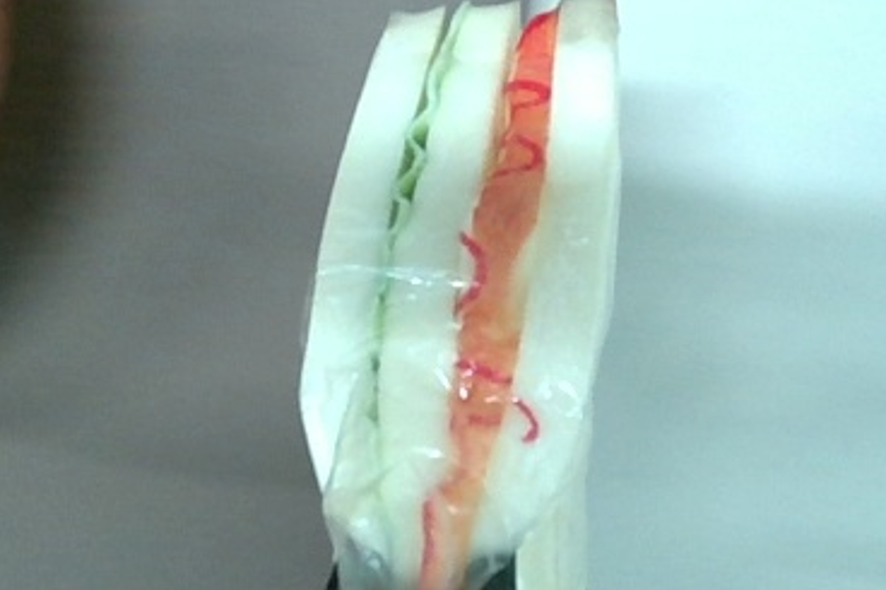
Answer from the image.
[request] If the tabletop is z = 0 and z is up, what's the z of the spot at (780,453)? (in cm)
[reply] About 0 cm.
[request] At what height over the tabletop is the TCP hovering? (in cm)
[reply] About 15 cm.
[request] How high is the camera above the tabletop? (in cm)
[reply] About 29 cm.
